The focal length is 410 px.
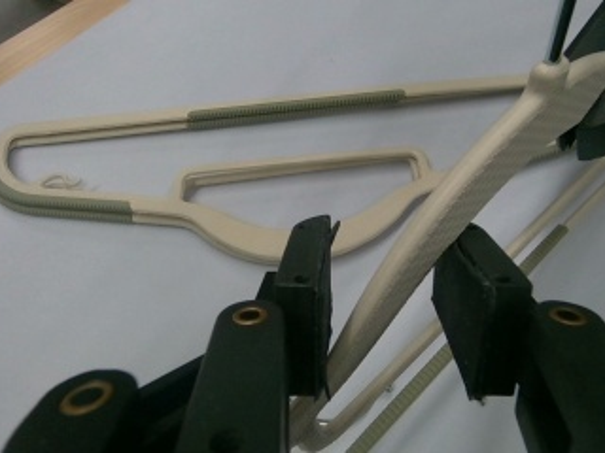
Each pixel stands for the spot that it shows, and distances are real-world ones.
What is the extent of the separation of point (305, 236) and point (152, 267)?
168 mm

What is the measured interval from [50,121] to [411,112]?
0.256m

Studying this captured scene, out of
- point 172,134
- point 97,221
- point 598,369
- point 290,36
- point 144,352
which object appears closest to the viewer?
point 598,369

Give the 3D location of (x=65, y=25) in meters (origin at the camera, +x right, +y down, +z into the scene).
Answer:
(-0.235, -0.201, 0.430)

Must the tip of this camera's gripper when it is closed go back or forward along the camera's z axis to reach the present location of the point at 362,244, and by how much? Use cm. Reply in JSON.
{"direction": "forward", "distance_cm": 11.5}

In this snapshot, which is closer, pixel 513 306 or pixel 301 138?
pixel 513 306

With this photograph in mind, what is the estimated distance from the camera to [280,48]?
1.111 ft

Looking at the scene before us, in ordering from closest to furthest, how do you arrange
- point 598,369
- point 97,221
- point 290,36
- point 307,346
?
point 598,369, point 307,346, point 97,221, point 290,36

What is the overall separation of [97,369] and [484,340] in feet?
0.648

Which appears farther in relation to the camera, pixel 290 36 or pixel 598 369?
pixel 290 36

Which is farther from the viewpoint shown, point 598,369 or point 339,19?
point 339,19

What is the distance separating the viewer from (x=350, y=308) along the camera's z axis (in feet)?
0.686

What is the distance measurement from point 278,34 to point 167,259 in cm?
22.0

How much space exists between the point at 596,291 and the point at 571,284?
0.040ft

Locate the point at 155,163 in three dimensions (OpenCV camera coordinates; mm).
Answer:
(-96, -42, 283)

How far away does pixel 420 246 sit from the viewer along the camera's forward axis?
75mm

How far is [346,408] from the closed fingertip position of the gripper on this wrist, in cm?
10.0

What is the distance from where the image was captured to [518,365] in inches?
2.84

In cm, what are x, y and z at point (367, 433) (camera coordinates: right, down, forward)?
(2.9, 9.0, 17.7)

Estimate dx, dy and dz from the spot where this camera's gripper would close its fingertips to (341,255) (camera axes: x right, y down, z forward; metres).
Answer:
(0.002, 0.009, 0.115)

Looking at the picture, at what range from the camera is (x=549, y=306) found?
69 millimetres

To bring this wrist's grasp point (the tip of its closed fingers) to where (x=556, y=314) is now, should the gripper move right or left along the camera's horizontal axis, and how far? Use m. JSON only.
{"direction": "right", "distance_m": 0.024}

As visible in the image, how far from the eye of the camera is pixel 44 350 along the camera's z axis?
21.9 cm

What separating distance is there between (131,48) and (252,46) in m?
0.104

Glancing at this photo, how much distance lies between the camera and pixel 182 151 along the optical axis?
0.286m

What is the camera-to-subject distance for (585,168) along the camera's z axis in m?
0.237

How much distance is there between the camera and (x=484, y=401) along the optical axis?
176mm
